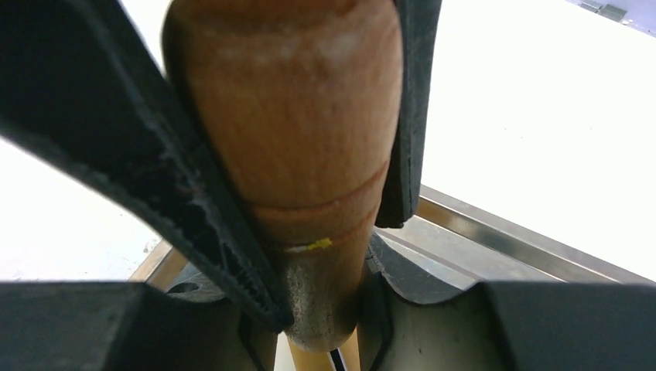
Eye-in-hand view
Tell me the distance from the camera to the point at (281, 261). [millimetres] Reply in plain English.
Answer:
In camera coordinates, the point at (281, 261) has a depth of 65 mm.
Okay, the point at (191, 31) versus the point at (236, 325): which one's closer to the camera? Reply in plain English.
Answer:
In the depth comparison of the point at (191, 31) and the point at (236, 325), the closer one is the point at (191, 31).
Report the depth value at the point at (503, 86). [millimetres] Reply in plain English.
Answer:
The z-distance from the camera to the point at (503, 86) is 302 mm.
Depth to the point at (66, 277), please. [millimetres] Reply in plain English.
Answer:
Relative to the camera, the point at (66, 277) sits at a depth of 226 mm.
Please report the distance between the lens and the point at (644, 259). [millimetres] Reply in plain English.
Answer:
The depth of the point at (644, 259) is 216 mm.
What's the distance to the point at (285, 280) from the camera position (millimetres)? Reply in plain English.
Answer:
The image puts the point at (285, 280) at a depth of 70 mm.
